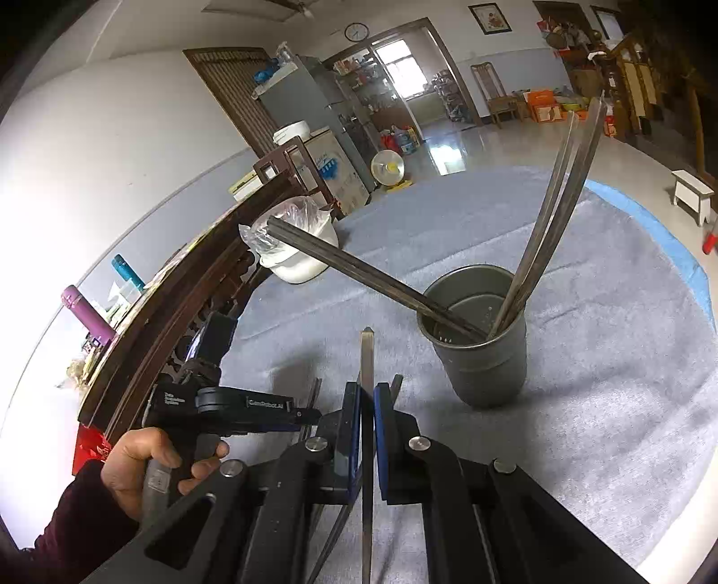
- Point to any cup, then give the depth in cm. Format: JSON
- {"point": [481, 354], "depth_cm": 16.5}
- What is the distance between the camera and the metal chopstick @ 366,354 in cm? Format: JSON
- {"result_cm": 13.4}
